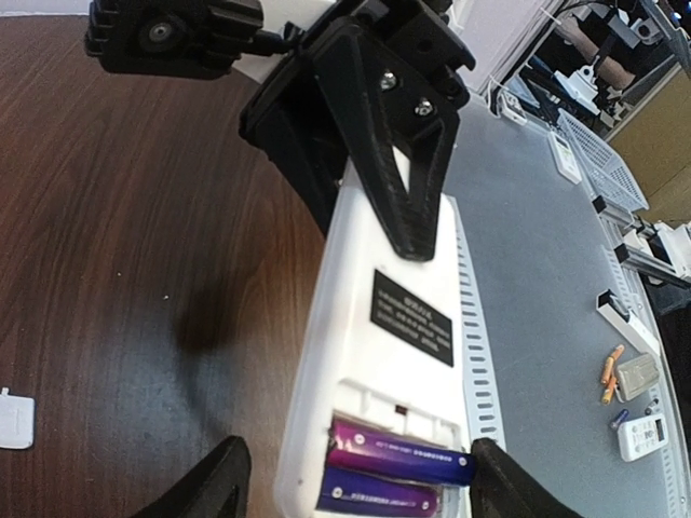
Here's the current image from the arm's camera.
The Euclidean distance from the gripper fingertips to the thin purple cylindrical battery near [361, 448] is 2.8 centimeters.
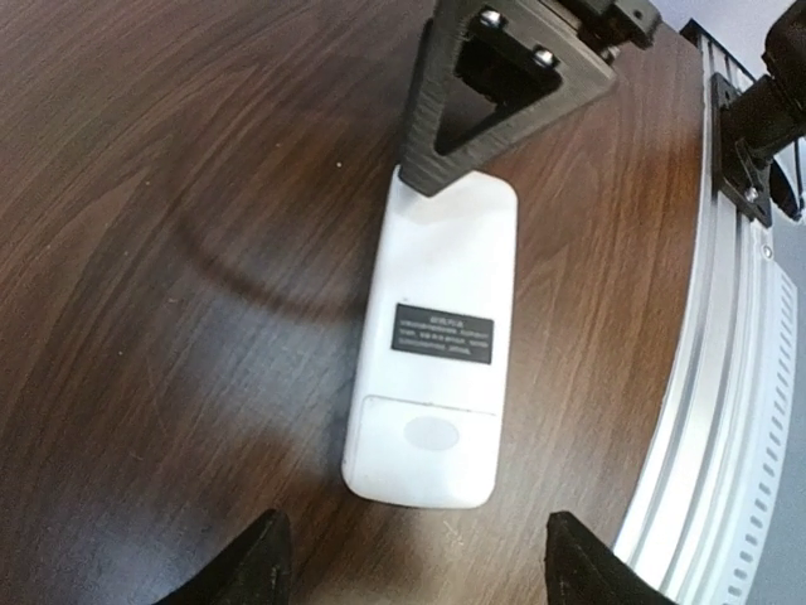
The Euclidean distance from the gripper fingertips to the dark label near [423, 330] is 7.3 centimeters.
